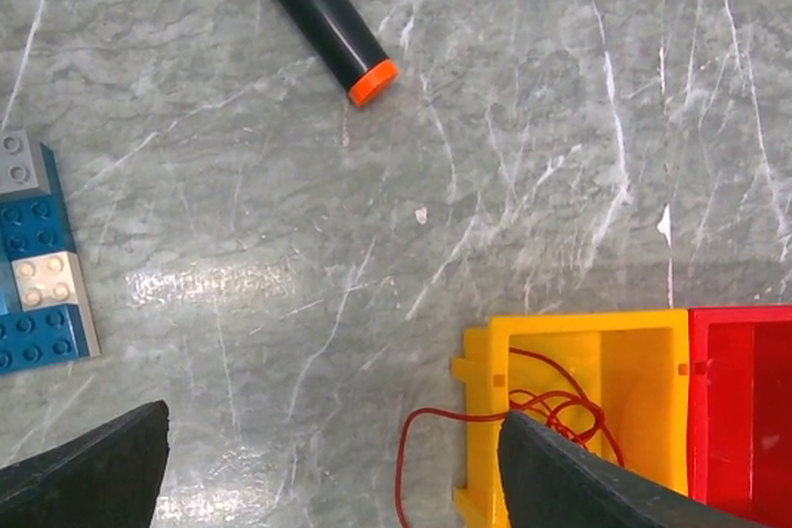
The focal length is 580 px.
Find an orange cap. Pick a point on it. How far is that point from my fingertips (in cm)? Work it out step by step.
Where the fingertips would meet: at (331, 420), depth: about 14.9 cm
Orange cap: at (372, 85), depth: about 34.3 cm
Ahead = object depth - fingertip depth = 34.3 - 14.9 = 19.4 cm
Right of the fingertips: about 1.6 cm
Down from the fingertips: about -17.6 cm
Straight-line distance = sqrt(ahead^2 + right^2 + down^2) = sqrt(19.4^2 + 1.6^2 + (-17.6)^2) = 26.2 cm
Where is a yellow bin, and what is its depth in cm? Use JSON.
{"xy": [628, 358], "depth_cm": 37.2}
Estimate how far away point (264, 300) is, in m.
0.373
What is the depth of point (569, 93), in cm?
39.0
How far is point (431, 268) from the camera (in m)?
0.386
